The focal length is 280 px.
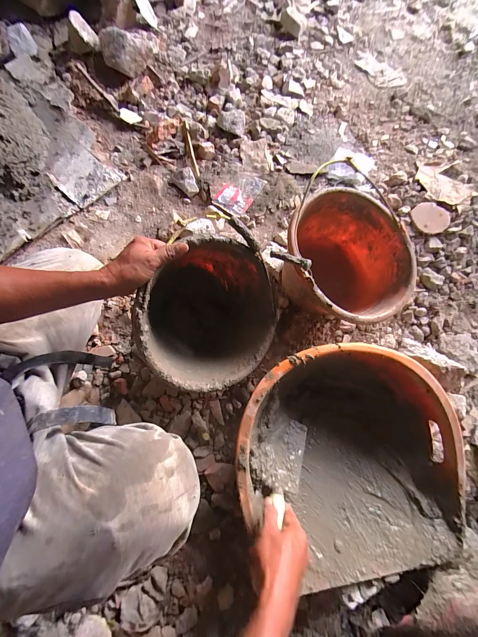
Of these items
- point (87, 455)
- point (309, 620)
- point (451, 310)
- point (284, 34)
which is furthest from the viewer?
point (284, 34)

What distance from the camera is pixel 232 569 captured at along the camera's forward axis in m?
0.558

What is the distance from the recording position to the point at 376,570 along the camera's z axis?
0.493 meters

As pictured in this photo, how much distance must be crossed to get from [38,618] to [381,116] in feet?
5.208

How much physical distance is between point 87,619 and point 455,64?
190.0cm

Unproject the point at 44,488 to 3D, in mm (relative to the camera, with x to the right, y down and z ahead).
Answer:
(-203, 178, 289)

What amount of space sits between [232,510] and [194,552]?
117 millimetres

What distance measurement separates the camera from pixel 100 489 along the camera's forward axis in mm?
273

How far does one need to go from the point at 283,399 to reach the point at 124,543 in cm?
40.3

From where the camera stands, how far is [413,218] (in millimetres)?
787

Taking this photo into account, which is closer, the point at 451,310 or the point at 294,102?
the point at 451,310

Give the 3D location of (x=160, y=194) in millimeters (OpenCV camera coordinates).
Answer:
(-235, -372, 831)

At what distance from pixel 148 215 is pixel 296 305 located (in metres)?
0.508

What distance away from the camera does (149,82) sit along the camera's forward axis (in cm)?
89.7

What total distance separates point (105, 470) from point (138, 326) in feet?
0.708

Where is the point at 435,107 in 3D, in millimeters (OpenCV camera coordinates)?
(661, -711, 931)

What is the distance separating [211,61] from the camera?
92.7cm

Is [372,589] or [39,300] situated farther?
[372,589]

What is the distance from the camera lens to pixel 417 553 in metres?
0.503

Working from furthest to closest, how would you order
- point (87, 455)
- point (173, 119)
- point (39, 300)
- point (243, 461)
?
point (173, 119)
point (243, 461)
point (39, 300)
point (87, 455)

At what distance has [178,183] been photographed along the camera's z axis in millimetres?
827

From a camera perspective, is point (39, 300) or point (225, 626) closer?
point (39, 300)

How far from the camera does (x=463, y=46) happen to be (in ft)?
3.327
